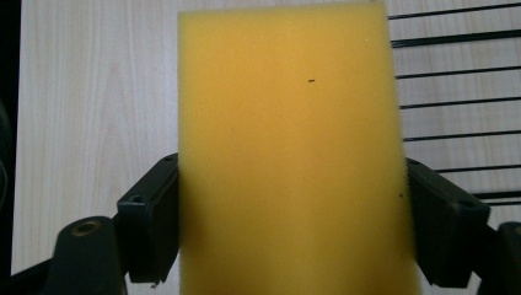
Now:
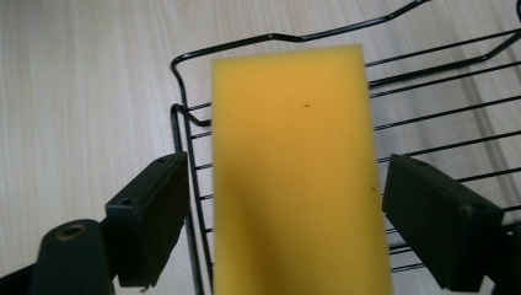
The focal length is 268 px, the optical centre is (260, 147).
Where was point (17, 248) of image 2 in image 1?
[142, 148]
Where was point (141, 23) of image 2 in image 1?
out of view
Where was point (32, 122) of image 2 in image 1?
[160, 20]
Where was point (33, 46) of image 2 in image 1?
out of view
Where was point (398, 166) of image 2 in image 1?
on the gripper
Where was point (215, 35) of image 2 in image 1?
out of view
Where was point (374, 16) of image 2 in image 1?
out of view
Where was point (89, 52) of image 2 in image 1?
out of view
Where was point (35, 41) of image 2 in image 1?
out of view
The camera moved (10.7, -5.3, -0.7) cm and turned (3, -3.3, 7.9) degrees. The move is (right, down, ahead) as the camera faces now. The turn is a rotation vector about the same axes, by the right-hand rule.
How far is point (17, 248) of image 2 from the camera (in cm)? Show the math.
In image 1: (142, 148)
Lens distortion: small
With the camera's turn undone = (142, 148) rotated by (-3, 3.3, -7.9) degrees = (162, 177)
Parallax in x = 162 - 17 = 145 px
Pixels from centre = 162 - 260 = -98 px
Depth = (focal length · move right - pixels from centre · move ahead) / parallax = (268 · 10.7 - (-98) · (-0.7)) / 145 = (2867.6 - 68.6) / 145 = 2799 / 145 = 19.3 cm
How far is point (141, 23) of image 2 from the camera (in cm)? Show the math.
In image 1: out of view, so can't triangulate
Estimated depth ≈ 21.2 cm
